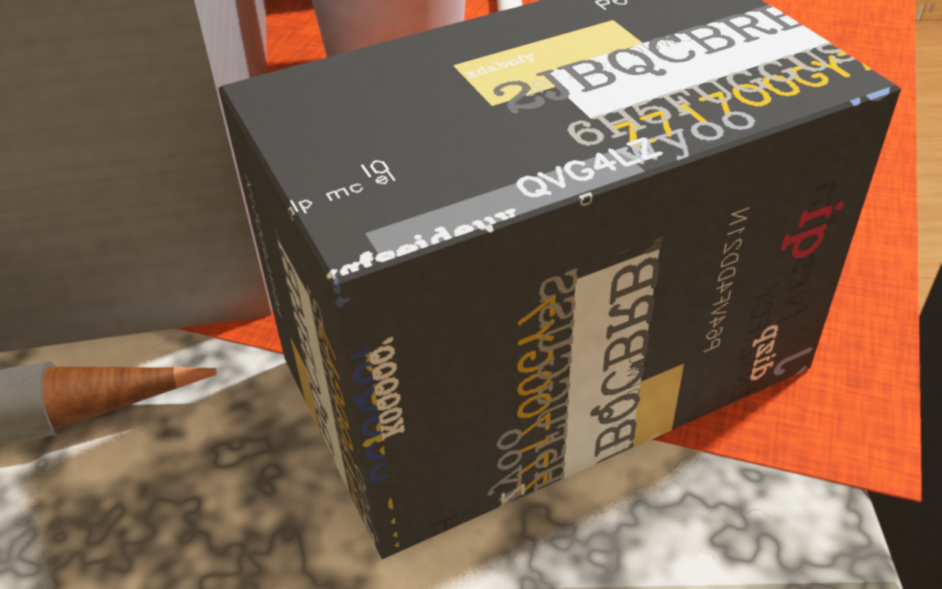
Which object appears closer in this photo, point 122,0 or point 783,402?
point 122,0

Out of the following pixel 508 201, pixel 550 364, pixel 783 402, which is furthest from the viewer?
pixel 783 402

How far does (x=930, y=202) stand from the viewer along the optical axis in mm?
1757

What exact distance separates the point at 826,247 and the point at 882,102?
3.6 cm

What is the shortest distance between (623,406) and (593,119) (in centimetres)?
6.8

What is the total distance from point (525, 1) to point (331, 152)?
24.5 cm

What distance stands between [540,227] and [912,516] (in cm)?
91.7

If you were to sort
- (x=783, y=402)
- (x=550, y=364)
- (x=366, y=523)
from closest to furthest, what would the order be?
(x=550, y=364)
(x=366, y=523)
(x=783, y=402)

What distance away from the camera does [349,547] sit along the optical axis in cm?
21.3

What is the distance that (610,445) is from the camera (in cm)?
22.3

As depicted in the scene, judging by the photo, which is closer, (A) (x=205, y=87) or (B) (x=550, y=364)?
(B) (x=550, y=364)

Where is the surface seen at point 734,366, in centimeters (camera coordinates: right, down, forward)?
(6.3, 1.7, 22.7)

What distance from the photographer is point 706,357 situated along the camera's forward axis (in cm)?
21.8

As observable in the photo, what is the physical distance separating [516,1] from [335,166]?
228mm

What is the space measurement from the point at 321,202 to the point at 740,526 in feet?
0.40

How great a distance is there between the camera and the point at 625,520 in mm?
216

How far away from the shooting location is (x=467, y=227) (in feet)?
0.53

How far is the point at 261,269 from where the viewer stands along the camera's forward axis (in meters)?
0.26

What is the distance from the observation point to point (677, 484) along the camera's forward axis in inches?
8.76

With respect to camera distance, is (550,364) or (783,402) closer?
(550,364)

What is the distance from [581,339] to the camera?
0.19 meters

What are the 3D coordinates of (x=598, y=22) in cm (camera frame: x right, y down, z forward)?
(2.8, -6.0, 20.9)

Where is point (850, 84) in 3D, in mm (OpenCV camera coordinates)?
(75, -42, 188)
